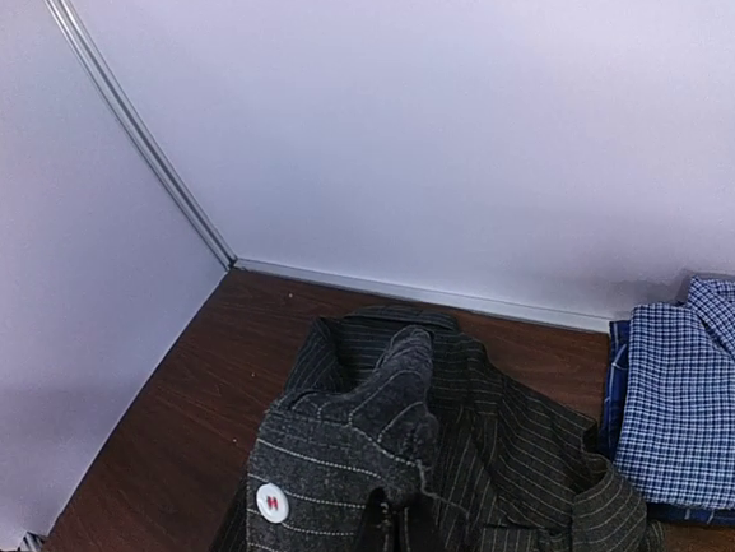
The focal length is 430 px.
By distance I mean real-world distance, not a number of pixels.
The distance separating point <335, 236> and point <166, 277> is roughly 38.0cm.
In this image, the depth of point <556, 242> is roughly 45.0cm.
Looking through the camera, point <162, 94> is about 59.5cm away.
Of point <166, 277> and point <335, 236>, the more distant from the viewpoint is point <166, 277>.
